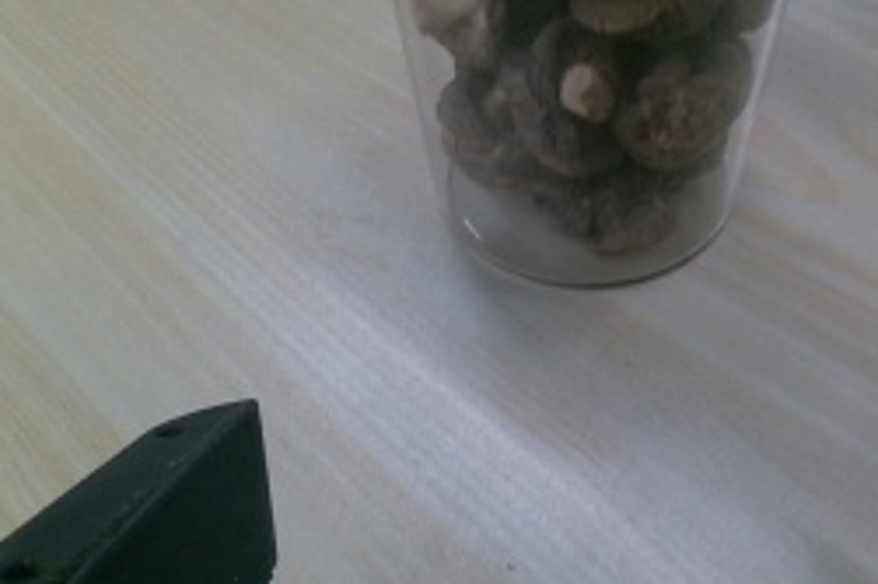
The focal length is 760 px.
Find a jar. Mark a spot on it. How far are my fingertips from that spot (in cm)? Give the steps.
Where the fingertips would meet: pixel (611, 439), depth ≈ 11.2 cm
Jar: pixel (592, 61), depth ≈ 10.9 cm
Forward = object depth - fingertip depth = 10.9 - 11.2 = -0.3 cm
Right of the fingertips ≈ -0.3 cm
Down from the fingertips ≈ -5.5 cm
Straight-line distance = sqrt(forward^2 + right^2 + down^2) = sqrt((-0.3)^2 + (-0.3)^2 + (-5.5)^2) = 5.5 cm
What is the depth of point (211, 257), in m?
0.156
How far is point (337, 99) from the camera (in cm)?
17.8
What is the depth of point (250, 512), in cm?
8.5
